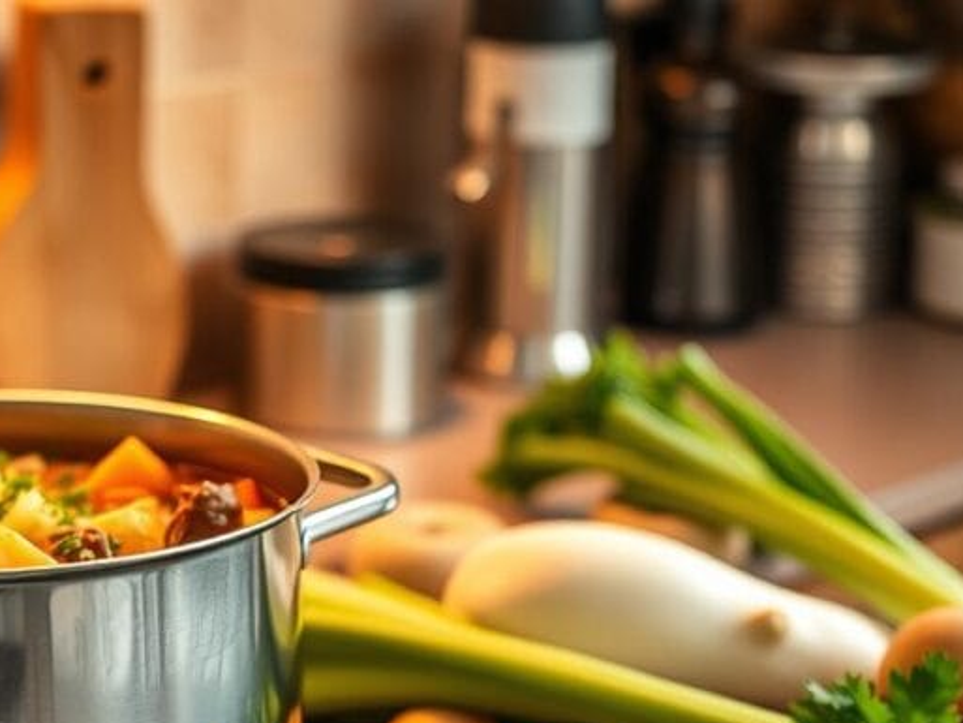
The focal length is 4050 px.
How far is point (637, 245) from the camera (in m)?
2.273
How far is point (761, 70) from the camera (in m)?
2.275
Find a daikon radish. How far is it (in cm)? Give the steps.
Position in the image: (661, 611)
Edges: (460, 564), (877, 660)
Size in pixels = √((877 - 460)² + (660 - 564)²) = 428 px
Physical size ≈ 16.3 cm
Depth = focal length × physical size / size in pixels = 4050 × 16.3 / 428 = 154.2 cm
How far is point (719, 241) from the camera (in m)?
2.241
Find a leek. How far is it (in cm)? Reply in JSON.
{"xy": [719, 472], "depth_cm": 173.4}
